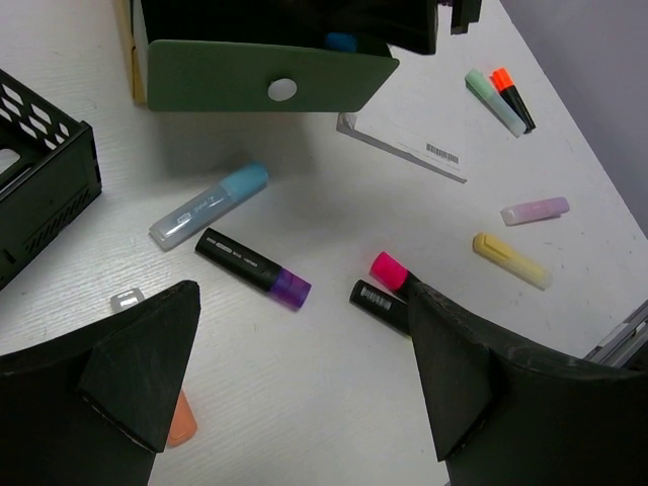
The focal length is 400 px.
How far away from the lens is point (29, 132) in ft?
0.984

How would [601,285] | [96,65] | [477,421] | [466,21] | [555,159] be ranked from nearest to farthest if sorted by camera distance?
[477,421] → [466,21] → [96,65] → [601,285] → [555,159]

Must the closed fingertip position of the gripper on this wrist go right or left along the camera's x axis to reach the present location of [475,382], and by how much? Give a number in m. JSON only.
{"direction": "right", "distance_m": 0.040}

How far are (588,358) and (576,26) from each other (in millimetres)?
552

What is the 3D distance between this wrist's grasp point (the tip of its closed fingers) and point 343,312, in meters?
0.235

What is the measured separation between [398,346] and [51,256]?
12.17 inches

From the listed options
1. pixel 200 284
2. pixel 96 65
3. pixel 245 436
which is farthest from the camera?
pixel 96 65

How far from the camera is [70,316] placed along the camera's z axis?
0.948 feet

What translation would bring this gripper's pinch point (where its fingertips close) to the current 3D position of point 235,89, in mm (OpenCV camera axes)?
(-52, -129, 132)

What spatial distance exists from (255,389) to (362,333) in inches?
4.49

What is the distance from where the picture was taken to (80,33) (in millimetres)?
363

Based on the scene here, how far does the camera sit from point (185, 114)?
379 mm

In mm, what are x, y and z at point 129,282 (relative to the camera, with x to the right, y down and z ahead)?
(-148, 29, 312)

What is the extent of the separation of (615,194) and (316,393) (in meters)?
0.607

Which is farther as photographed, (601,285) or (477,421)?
(601,285)

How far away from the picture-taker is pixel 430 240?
451 mm

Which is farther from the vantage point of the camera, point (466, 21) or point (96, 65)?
point (96, 65)

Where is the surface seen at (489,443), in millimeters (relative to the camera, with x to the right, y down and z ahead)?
(35, 40, 79)

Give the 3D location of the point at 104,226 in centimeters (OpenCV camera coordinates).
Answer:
(-17.1, -1.7, 31.8)

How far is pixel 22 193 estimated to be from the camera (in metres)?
0.227

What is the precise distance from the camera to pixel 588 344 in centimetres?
50.1

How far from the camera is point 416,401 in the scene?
0.379m

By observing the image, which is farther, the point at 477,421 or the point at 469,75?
the point at 469,75

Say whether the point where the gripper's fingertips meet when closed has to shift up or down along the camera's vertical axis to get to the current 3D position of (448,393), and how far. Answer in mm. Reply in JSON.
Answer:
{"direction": "down", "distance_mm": 22}

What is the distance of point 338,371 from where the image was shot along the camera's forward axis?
1.173ft

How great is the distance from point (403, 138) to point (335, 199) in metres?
0.134

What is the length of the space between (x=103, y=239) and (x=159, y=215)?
0.048 metres
